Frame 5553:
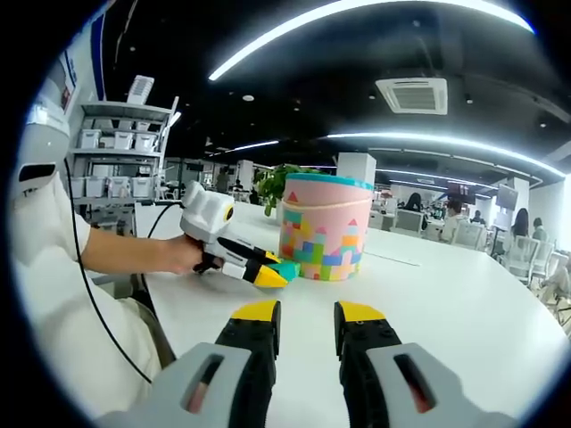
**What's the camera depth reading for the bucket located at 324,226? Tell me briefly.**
I'd say 0.34 metres.

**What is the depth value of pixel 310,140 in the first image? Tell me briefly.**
Maybe 4.99 metres.

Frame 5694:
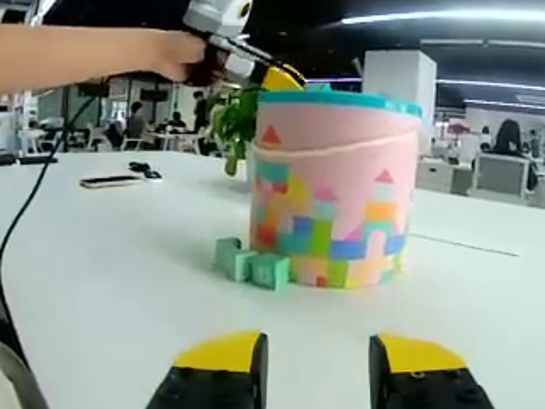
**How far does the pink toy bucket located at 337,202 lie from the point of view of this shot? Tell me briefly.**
Approximately 0.35 metres.

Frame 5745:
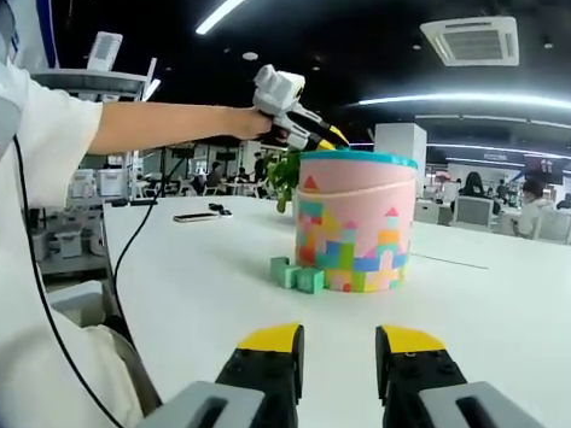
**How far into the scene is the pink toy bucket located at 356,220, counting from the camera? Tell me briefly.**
About 0.34 metres from the camera.

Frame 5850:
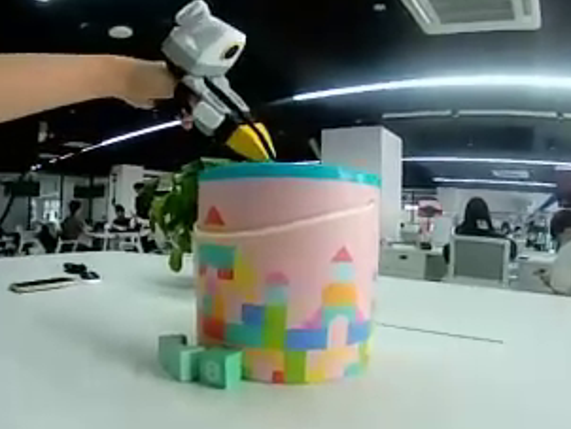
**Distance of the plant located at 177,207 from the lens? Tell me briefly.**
About 0.84 metres.

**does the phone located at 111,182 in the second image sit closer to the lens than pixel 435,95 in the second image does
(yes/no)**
yes

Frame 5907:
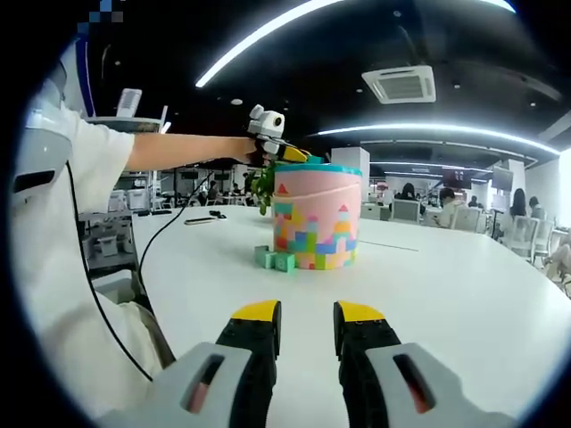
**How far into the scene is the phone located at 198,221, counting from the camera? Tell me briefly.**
That's 0.81 metres.

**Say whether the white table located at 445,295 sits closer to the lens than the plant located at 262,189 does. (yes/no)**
yes

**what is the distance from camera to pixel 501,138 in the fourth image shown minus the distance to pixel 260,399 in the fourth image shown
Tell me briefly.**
Looks like 4.87 metres.

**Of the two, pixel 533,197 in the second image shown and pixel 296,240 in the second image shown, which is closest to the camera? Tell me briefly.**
That would be pixel 296,240 in the second image shown.

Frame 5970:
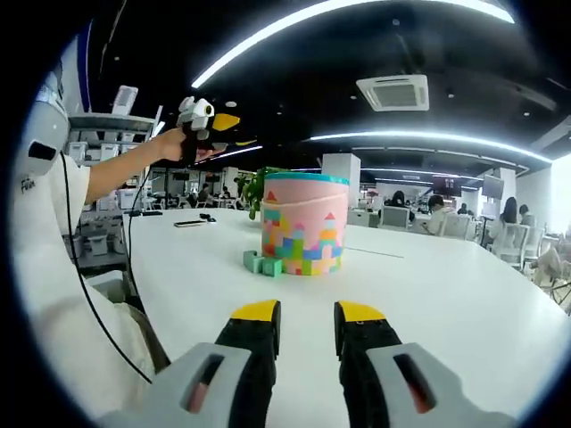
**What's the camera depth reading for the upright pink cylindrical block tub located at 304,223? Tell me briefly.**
I'd say 0.36 metres.

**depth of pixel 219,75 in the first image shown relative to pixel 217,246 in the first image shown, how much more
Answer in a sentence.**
Pixel 219,75 in the first image shown is farther by 1.72 metres.

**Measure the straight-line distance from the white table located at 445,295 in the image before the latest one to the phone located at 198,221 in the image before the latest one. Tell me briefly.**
0.94 metres or so.

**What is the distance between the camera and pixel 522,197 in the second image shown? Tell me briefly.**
Looks like 2.19 metres.

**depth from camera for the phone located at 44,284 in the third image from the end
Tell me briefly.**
I'd estimate 0.78 metres.

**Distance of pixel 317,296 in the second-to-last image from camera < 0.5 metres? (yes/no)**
yes

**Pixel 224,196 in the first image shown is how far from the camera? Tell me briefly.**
Looks like 0.26 metres.

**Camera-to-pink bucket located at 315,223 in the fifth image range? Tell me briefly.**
Around 0.35 metres.

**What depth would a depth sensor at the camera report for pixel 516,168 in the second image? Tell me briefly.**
2.18 metres from the camera.

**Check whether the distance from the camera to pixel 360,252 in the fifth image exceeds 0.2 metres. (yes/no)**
yes

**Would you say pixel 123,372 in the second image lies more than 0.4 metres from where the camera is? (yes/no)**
no

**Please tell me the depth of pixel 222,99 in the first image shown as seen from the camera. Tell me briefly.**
About 3.00 metres from the camera.

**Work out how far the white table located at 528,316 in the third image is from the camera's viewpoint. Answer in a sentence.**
The white table located at 528,316 in the third image sits about 0.20 metres away.

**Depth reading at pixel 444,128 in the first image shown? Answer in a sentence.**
Pixel 444,128 in the first image shown sits about 2.52 metres away.

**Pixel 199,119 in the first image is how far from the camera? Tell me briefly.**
Depth: 3.83 metres.

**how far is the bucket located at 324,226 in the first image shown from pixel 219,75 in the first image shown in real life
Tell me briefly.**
It comes to 2.93 metres.

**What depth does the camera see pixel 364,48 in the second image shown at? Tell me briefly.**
About 5.18 metres.

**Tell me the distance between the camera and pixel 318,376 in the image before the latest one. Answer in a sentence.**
Pixel 318,376 in the image before the latest one sits about 0.11 metres away.

